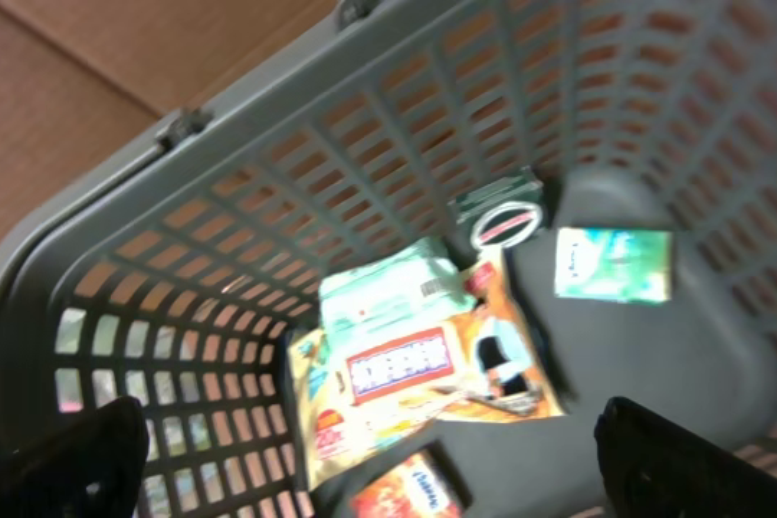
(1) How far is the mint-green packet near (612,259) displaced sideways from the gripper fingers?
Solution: Compared with the fingertips, the mint-green packet near (612,259) sits off to the side by 18 centimeters right.
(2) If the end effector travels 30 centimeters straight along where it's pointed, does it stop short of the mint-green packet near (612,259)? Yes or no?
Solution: no
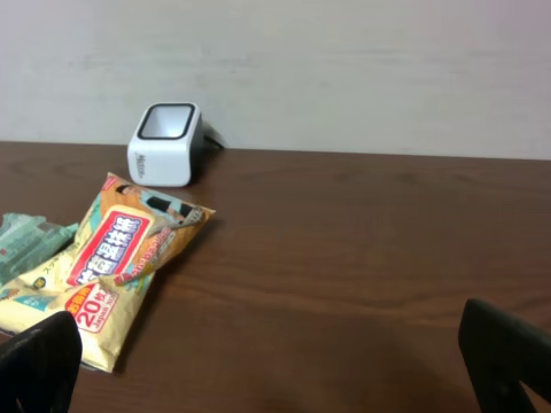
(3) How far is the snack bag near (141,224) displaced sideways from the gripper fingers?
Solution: Compared with the fingertips, the snack bag near (141,224) sits off to the side by 11 centimeters left.
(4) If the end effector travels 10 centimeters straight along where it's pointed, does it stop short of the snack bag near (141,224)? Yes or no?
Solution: yes
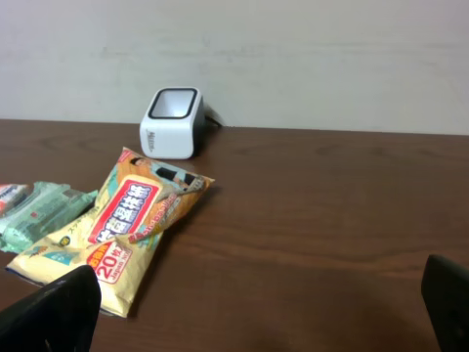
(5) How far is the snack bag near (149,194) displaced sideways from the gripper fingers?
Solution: Compared with the fingertips, the snack bag near (149,194) sits off to the side by 11 centimeters left.
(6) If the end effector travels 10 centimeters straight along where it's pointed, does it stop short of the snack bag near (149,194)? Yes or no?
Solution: yes
